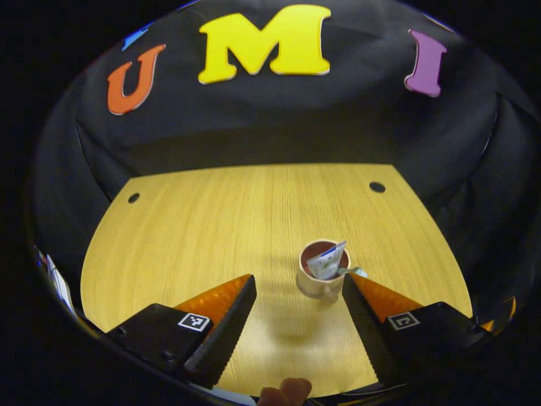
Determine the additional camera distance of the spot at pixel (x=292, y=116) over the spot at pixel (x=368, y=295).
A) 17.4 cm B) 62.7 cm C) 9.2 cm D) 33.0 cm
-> D)
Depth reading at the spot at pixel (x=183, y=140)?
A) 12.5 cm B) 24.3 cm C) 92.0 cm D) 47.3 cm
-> D)
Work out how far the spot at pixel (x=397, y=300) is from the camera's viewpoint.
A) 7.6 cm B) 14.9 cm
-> A)
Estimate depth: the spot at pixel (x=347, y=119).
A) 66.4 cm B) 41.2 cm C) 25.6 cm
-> B)
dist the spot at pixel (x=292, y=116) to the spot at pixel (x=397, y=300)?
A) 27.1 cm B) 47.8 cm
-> B)
